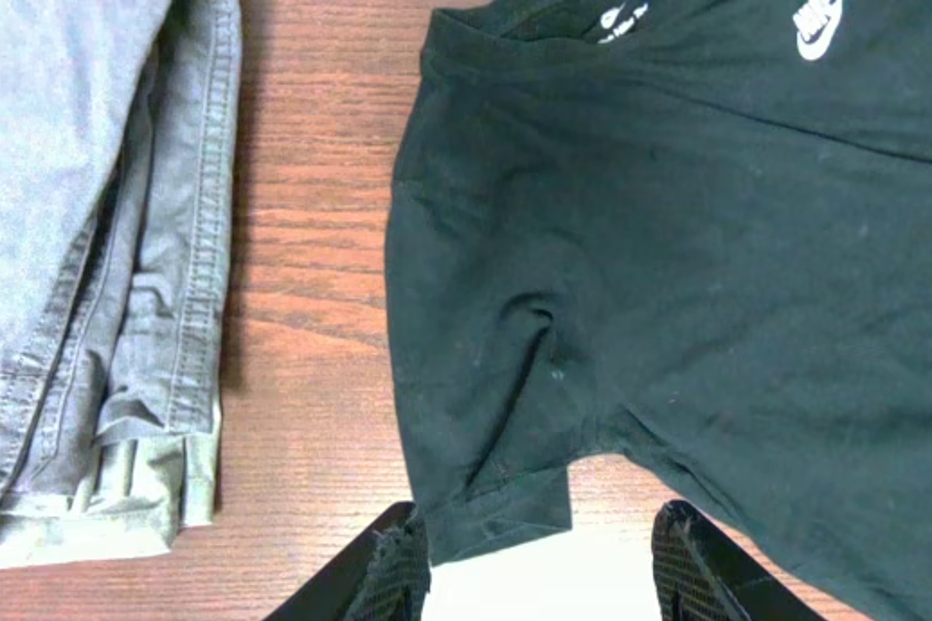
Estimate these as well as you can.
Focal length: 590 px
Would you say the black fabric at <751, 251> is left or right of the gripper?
right
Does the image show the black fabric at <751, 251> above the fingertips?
yes
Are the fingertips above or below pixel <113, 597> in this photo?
above
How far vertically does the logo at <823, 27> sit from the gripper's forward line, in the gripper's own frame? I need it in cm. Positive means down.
-7.8
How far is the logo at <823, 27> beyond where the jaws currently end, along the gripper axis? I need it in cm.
27.6
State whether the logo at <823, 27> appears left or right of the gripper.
right
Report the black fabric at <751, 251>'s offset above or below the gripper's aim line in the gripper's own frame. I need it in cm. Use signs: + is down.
2.4
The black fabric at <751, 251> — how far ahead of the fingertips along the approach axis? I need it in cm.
21.1
